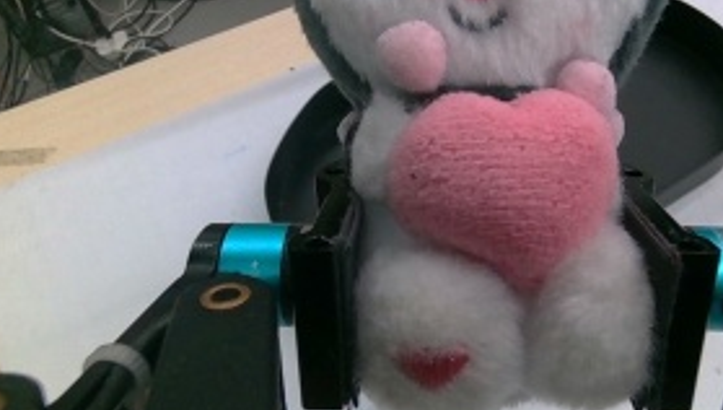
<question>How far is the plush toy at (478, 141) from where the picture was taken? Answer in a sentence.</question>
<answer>From the viewpoint of this photo, the plush toy at (478, 141) is 5.9 cm away.</answer>
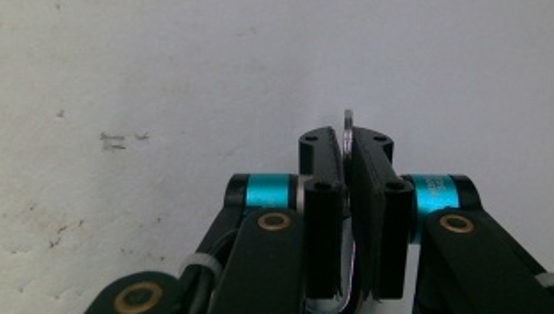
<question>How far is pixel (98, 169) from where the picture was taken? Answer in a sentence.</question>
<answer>From the viewpoint of this photo, pixel (98, 169) is 12.9 cm away.</answer>
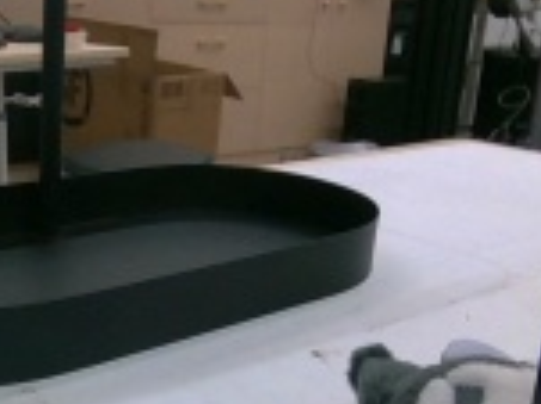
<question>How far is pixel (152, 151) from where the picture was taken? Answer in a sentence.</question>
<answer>From the viewpoint of this photo, pixel (152, 151) is 155.9 cm away.</answer>
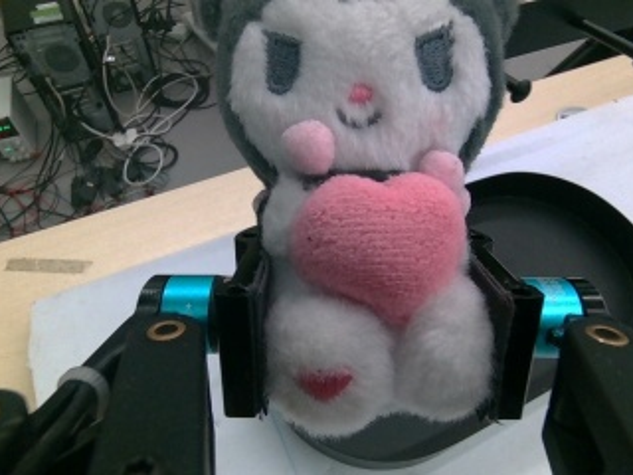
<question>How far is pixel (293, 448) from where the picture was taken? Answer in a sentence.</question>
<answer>From the viewpoint of this photo, pixel (293, 448) is 25.4 cm away.</answer>
